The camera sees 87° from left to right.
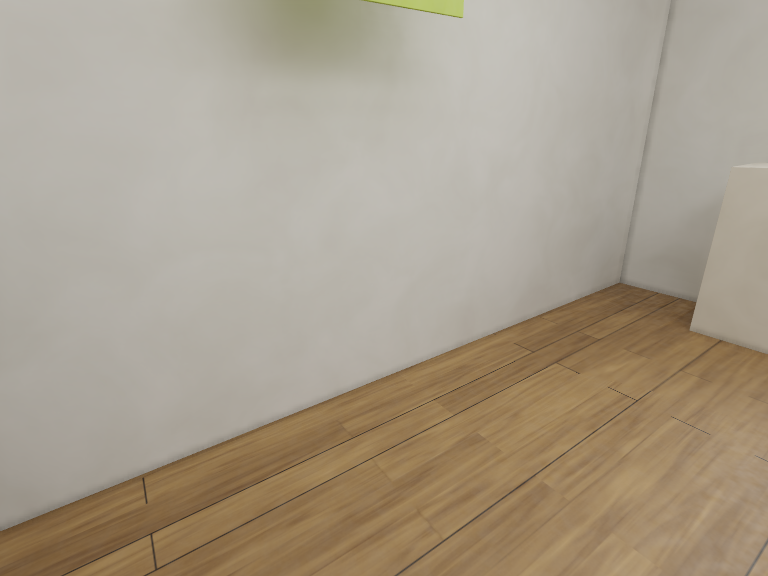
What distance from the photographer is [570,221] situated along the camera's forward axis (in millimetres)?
2478

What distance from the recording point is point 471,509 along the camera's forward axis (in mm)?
1239

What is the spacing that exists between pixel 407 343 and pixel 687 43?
2486 mm

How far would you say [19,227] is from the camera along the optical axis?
3.459 feet

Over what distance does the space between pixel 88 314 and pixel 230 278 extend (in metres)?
0.416

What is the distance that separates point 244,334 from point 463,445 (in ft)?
2.993

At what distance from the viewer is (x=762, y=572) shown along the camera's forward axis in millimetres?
1038

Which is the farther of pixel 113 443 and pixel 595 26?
pixel 595 26

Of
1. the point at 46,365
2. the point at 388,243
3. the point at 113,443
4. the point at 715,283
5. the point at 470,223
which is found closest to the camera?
the point at 46,365

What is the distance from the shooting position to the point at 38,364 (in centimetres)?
115.8

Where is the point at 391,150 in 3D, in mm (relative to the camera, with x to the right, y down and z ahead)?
(30, -556, 1624)

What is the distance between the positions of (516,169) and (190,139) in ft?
5.054

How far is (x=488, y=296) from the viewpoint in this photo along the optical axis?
2.227 meters

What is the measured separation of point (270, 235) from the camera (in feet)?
4.720

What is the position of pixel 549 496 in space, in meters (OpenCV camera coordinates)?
(0.525, 0.662, 1.275)

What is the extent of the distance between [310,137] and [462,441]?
4.096 ft

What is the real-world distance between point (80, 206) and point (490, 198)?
1667 mm

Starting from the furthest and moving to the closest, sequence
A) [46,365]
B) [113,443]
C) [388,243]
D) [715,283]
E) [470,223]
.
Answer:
[715,283]
[470,223]
[388,243]
[113,443]
[46,365]

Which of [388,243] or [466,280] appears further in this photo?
[466,280]

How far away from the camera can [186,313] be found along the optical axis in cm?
134.9

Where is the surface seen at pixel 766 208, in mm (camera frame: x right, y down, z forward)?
(1826, -379, 1917)

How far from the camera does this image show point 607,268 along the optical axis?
2.905 metres

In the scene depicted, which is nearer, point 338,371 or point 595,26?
point 338,371
